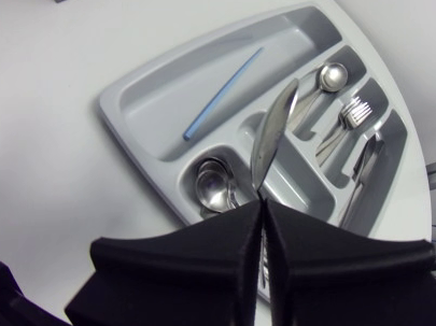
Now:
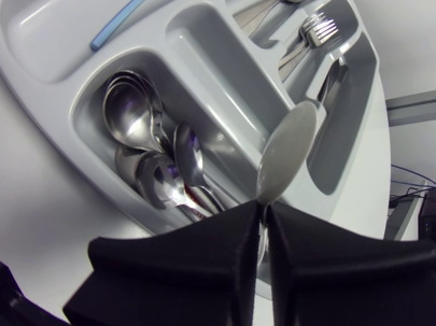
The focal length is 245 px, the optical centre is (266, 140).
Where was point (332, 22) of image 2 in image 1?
[366, 104]
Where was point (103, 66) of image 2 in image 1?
[199, 155]
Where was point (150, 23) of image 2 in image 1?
[227, 127]
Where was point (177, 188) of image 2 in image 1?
hidden
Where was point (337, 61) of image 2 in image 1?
[373, 138]
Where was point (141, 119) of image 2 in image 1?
[221, 193]
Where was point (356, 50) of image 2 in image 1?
[389, 125]
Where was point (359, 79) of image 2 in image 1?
[393, 150]
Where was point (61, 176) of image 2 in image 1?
[161, 221]
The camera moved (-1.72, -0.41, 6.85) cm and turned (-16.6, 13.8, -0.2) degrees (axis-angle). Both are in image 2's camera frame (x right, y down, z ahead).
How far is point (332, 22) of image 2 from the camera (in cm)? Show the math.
Match in image 1: (366, 104)
Lens distortion: too large to triangulate
Estimated depth ≈ 31.1 cm
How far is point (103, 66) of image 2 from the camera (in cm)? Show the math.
Match in image 1: (199, 155)
Lens distortion: too large to triangulate
Estimated depth ≈ 9.2 cm
